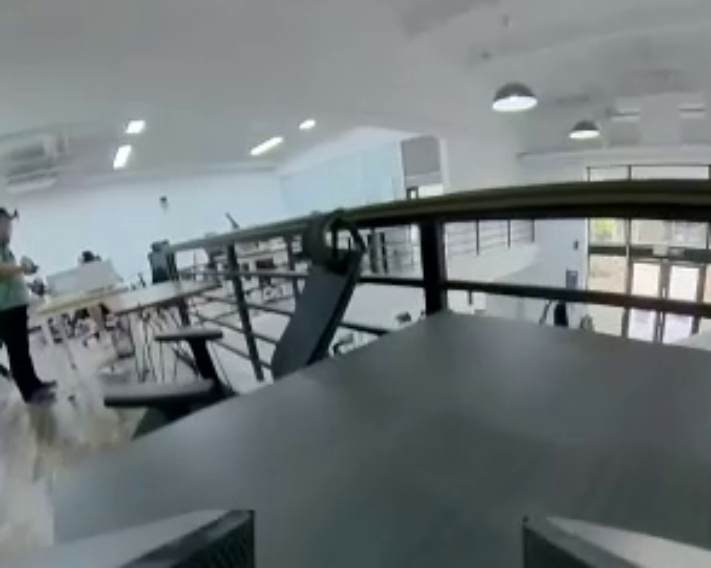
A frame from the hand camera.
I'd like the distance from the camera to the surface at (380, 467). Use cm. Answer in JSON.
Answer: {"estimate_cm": 32}
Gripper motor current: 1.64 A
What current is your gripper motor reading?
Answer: My gripper motor current reads 1.64 A.
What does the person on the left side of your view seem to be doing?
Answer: Standing near a table
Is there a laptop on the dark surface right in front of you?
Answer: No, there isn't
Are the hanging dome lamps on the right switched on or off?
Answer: Switched on
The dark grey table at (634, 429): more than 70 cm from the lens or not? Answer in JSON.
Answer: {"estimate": false}
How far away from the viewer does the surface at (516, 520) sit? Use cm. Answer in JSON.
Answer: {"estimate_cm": 23}
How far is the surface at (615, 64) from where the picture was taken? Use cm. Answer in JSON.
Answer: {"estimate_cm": 471}
